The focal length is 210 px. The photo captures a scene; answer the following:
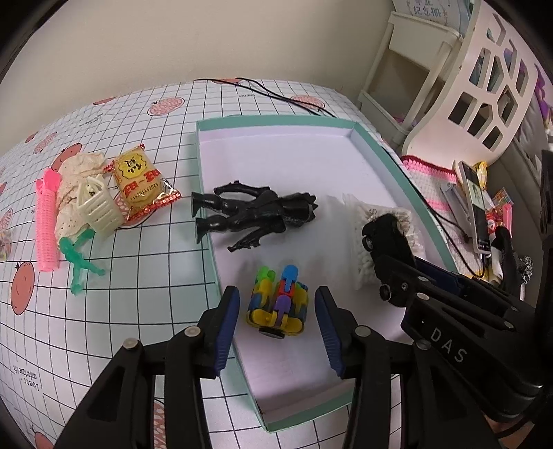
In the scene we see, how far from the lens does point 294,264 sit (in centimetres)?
17.3

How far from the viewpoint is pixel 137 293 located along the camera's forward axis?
5.49 inches

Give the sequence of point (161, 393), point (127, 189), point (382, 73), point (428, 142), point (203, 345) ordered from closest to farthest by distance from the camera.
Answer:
point (203, 345)
point (161, 393)
point (127, 189)
point (428, 142)
point (382, 73)

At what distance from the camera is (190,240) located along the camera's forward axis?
0.17 m

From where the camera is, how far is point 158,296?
14.2 cm

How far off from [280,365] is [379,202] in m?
0.21

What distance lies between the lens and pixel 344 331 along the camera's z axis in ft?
0.25

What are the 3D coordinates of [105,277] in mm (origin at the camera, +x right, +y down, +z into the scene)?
(-147, 34, 138)

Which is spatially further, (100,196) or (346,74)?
(346,74)

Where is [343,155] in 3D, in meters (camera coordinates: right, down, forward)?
(0.091, -0.112, 0.263)

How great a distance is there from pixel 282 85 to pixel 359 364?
47.8cm

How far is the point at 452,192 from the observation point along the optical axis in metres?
0.29

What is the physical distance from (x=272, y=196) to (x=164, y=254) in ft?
0.33

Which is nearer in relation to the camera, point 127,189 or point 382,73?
point 127,189

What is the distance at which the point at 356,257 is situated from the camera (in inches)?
6.86

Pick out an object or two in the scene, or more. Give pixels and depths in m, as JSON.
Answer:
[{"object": "desk", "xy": [138, 294], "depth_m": 0.139}, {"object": "tray", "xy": [380, 149], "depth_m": 0.245}]

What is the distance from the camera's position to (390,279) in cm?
13.2

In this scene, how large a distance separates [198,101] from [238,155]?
7.10 inches
